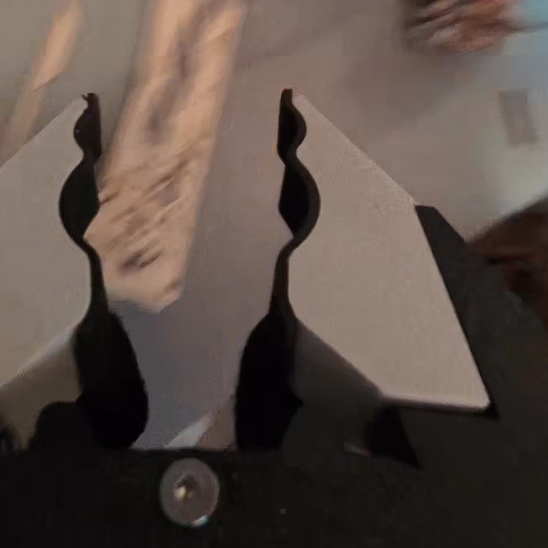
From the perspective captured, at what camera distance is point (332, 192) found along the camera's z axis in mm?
99

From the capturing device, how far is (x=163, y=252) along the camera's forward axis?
0.763 feet

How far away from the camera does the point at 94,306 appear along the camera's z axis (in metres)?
0.074

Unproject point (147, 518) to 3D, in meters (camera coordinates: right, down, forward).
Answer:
(-0.013, 0.023, 0.054)

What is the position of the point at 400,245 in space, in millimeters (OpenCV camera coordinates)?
(21, -6, 91)

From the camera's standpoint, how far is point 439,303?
8.3cm

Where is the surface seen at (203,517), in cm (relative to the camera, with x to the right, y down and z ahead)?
(-0.8, 2.4, 5.8)

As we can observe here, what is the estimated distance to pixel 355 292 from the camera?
0.270 ft

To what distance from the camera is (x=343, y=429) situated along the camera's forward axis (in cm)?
7.6

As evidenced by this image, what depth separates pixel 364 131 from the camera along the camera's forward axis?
0.330 m

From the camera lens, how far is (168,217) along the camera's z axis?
23.3 cm

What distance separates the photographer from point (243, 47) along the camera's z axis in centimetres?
25.9
